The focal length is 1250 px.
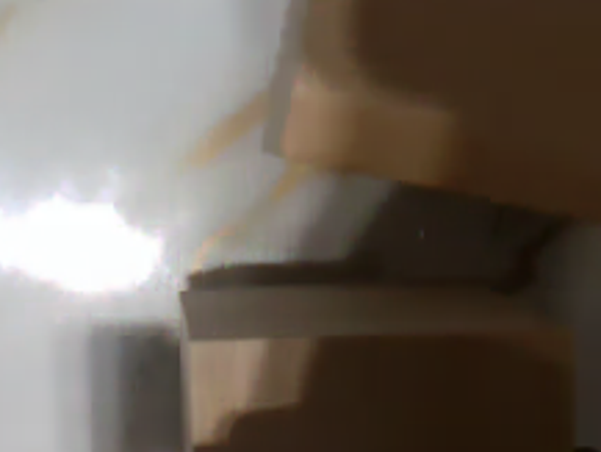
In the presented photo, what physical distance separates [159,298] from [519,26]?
9.9 centimetres

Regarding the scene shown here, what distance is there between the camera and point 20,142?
0.857 feet

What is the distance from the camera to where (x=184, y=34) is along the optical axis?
263 mm

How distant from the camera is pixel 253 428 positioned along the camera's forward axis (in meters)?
0.174

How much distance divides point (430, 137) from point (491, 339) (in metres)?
0.044

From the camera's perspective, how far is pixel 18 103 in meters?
0.261

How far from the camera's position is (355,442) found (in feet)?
0.576

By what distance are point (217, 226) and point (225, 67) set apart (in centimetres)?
3.4

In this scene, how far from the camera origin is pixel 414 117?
8.21 inches

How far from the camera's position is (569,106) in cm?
21.1

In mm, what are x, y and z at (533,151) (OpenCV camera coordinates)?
(38, -12, 211)

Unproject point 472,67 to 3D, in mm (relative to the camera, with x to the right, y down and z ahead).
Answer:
(28, -26, 209)

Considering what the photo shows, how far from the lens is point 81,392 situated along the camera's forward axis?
0.871 ft

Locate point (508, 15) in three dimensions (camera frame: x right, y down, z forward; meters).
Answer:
(0.034, -0.034, 0.209)

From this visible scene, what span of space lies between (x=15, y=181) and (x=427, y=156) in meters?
0.097

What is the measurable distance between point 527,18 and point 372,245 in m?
0.074

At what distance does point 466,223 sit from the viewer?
27.1 cm

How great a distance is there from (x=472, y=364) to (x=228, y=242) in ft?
0.324
